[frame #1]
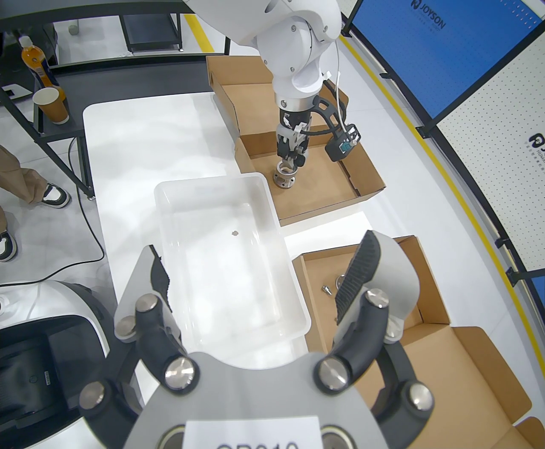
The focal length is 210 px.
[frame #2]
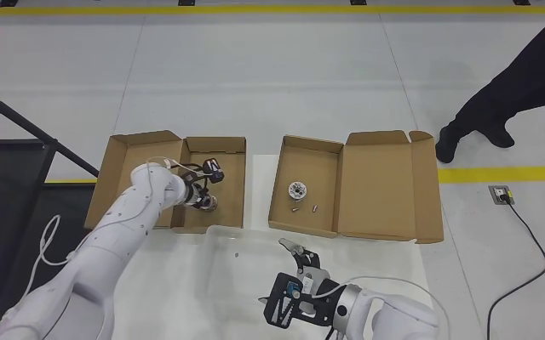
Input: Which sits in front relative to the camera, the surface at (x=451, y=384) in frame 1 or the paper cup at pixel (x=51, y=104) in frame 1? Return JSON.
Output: {"estimate": "surface at (x=451, y=384) in frame 1"}
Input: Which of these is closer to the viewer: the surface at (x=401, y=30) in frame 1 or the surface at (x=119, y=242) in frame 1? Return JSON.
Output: {"estimate": "surface at (x=119, y=242) in frame 1"}
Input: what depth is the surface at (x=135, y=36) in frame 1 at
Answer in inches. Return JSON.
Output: {"estimate_in": 49.0}
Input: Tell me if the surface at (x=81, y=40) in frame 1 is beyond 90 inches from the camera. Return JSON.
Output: {"estimate": false}
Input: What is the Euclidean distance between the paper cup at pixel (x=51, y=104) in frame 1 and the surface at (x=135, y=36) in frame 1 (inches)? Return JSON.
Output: {"estimate_in": 43.9}
